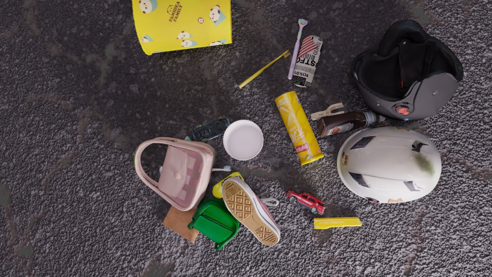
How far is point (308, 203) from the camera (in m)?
1.004
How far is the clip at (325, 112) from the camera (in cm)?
103.5
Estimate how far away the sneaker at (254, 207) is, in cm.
102.5
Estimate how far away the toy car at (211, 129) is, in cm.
108.1
